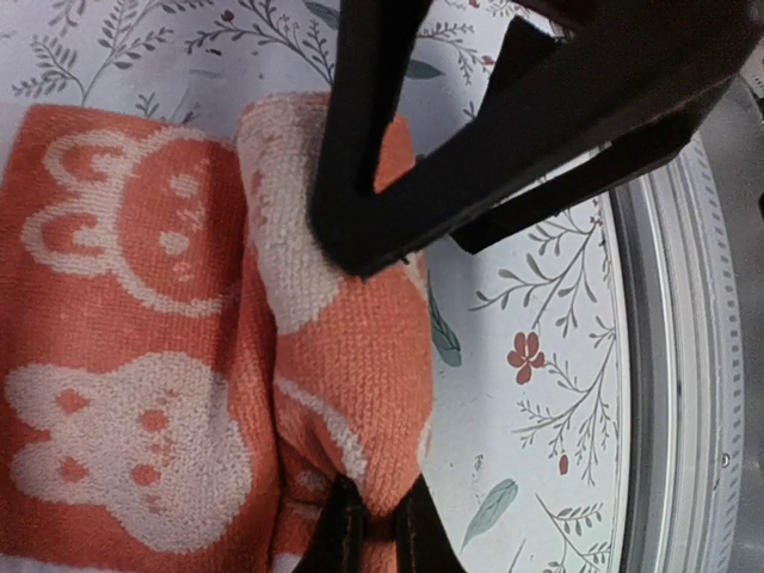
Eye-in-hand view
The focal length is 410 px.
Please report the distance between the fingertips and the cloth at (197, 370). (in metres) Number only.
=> 0.053
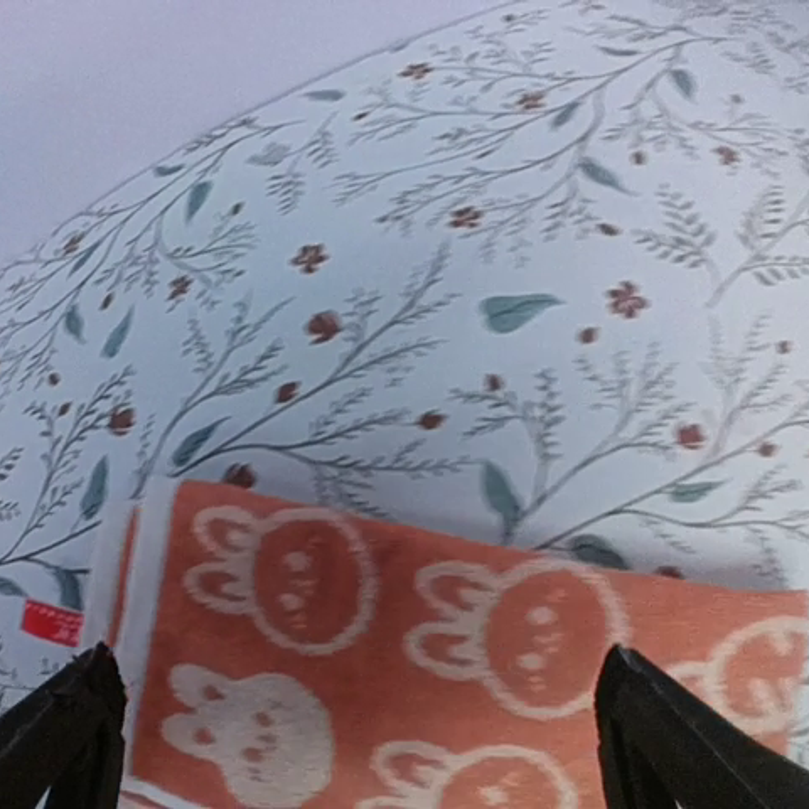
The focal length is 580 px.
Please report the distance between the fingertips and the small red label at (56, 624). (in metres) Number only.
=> 0.193
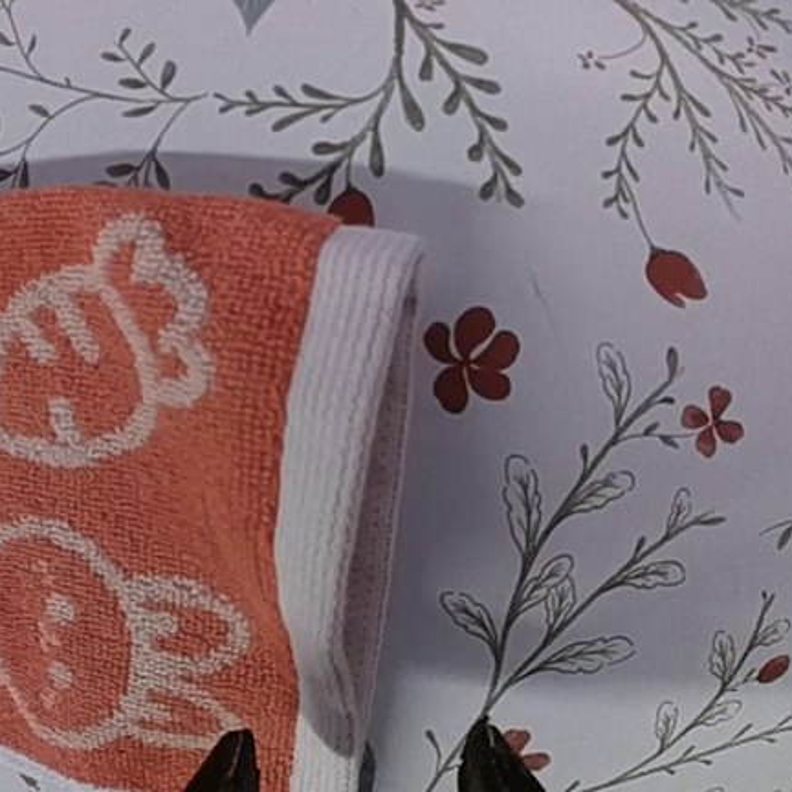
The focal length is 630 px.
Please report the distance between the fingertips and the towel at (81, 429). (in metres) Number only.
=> 0.074
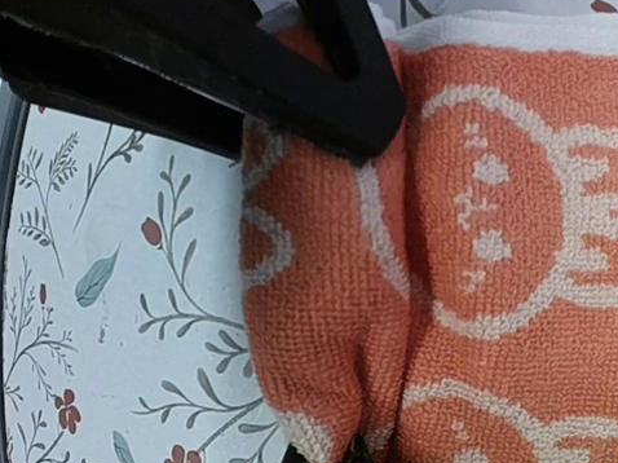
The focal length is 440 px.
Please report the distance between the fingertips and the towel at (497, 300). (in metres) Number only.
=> 0.052
